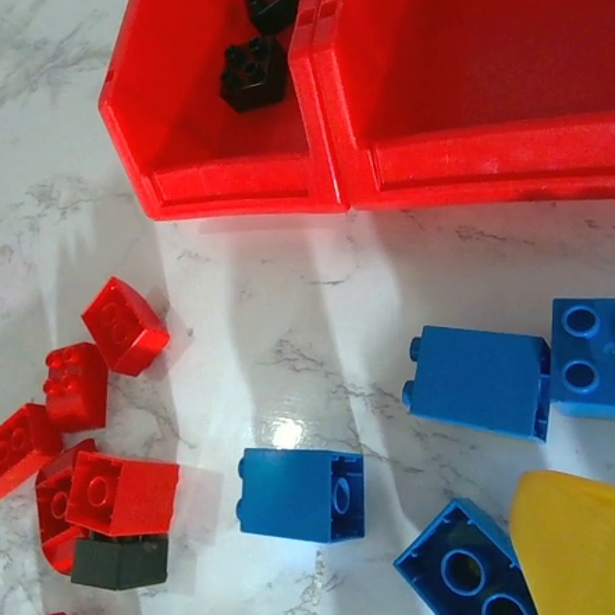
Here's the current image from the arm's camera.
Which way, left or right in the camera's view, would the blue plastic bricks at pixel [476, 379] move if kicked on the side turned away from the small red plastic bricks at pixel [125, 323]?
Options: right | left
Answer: left
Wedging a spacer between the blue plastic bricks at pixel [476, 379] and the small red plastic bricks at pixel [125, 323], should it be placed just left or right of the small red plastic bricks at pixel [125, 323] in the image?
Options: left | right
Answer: right
